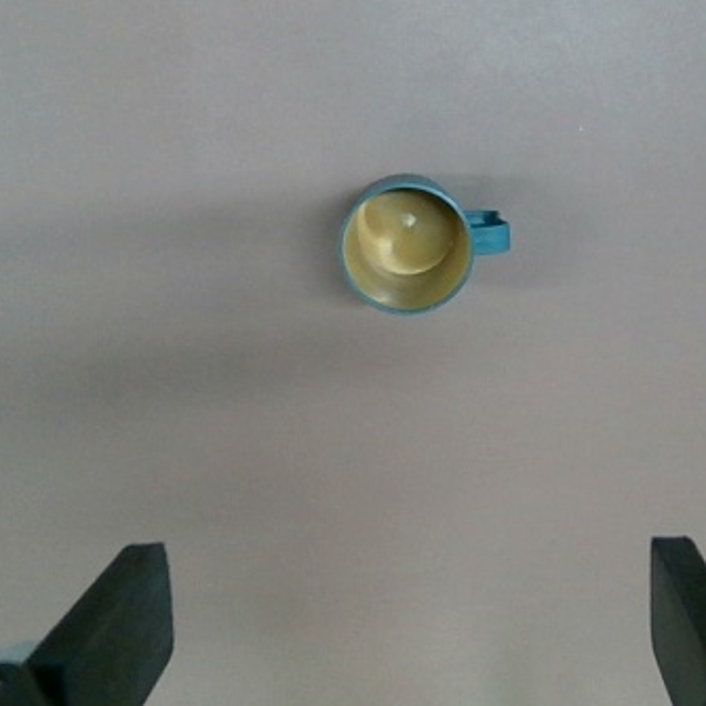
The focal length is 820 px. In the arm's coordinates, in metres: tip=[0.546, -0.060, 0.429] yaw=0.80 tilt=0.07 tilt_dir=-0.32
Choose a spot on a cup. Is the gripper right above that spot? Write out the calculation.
Cup: pixel (412, 249)
Going straight down, the gripper lands at: (423, 234)
Offset right in the picture ~ -0.009 m
Offset up in the picture ~ -0.011 m
Picture right, in the arm's axes = (cos(yaw), sin(yaw)) = (cos(0.80), sin(0.80)) = (0.697, 0.717)
Picture up, in the arm's axes = (-sin(yaw), cos(yaw)) = (-0.717, 0.697)
Move = offset right * picture right + offset up * picture up = -0.009 * (0.697, 0.717) + (-0.011) * (-0.717, 0.697) = (0.002, -0.014) m
Goal = tip + move = (0.546, -0.060) + (0.002, -0.014) = (0.548, -0.074) m
Distance to move = sqrt(0.002**2 + (-0.014)**2) = 0.014 m
Lined up (within 0.02 m)? 0.014 < 0.02, so yes
